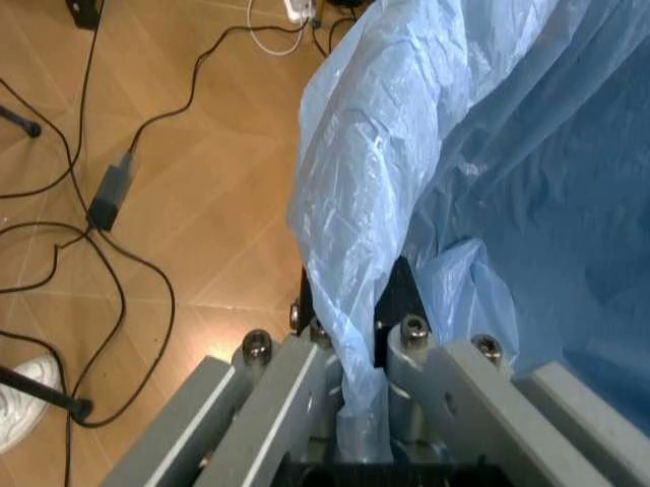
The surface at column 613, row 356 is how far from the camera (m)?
Its depth is about 0.199 m.
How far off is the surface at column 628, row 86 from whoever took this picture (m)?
It's about 0.151 m away.
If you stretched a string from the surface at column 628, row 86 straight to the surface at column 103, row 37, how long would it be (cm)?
Roughly 125.2 cm.
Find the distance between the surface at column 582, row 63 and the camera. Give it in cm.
About 14.8 cm.
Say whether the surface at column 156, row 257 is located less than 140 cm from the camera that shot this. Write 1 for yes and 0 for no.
1
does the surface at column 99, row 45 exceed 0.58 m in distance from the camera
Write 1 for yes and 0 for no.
1
